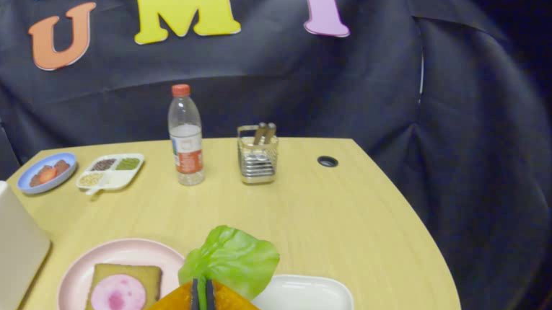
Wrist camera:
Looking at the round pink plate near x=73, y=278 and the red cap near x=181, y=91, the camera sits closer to the round pink plate.
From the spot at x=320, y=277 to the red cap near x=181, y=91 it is 0.40 m.
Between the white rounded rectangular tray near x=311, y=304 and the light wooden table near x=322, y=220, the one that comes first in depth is the white rounded rectangular tray.
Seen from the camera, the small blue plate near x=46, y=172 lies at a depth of 0.39 m.
